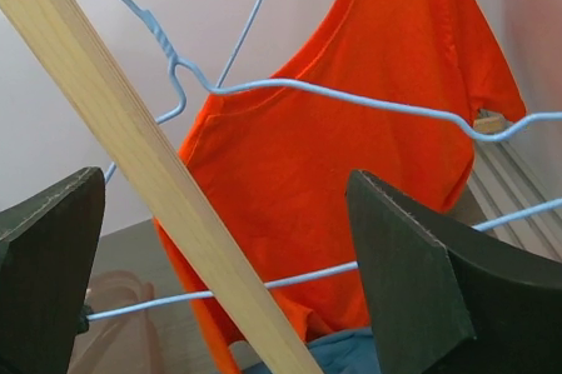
Operator: If I nudge the gripper to the left, will it move toward the blue cloth located at (344, 355)? True or false?
Robot: false
Operator: In the wrist camera's frame, what's the left/right, up/down and forward/back translation from the blue cloth located at (344, 355) to the orange garment located at (272, 153)? [centimeters]
Robot: 7.6 left, 20.5 up, 4.4 back
